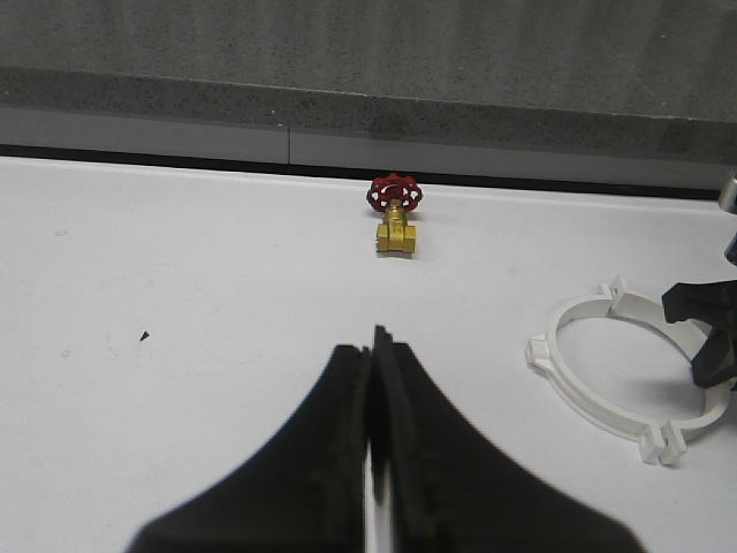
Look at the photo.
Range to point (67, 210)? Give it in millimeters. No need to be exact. 512 mm
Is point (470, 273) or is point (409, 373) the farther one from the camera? point (470, 273)
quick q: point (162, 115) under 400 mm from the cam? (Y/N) N
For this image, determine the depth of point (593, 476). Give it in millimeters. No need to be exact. 352 mm
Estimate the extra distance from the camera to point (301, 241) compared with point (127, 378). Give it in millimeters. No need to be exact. 126 mm
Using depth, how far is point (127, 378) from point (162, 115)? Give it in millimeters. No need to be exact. 273 mm
